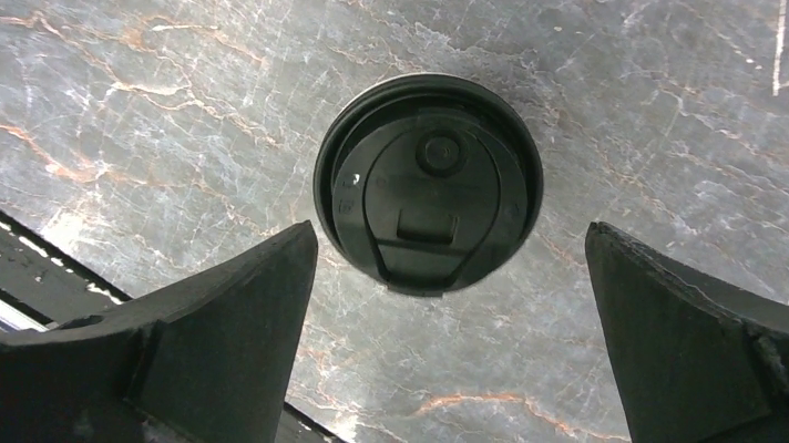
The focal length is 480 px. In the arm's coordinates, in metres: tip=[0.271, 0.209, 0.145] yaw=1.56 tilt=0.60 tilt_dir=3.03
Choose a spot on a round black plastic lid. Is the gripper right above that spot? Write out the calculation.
Round black plastic lid: at (429, 168)
Where the gripper would land: (446, 204)
Gap right in the picture: about -0.006 m
Gap up in the picture: about 0.014 m
Picture right, in the arm's axes = (cos(yaw), sin(yaw)) = (cos(1.56), sin(1.56)) = (0.011, 1.000)
Picture up, in the arm's axes = (-sin(yaw), cos(yaw)) = (-1.000, 0.011)
Move = gap right * picture right + gap up * picture up = -0.006 * (0.011, 1.000) + 0.014 * (-1.000, 0.011) = (-0.014, -0.006) m
Target = tip + move = (0.271, 0.209) + (-0.014, -0.006) = (0.257, 0.203) m
Distance to move = sqrt((-0.014)^2 + (-0.006)^2) = 0.015 m
Lined up (within 0.02 m)? 0.015 < 0.02, so yes
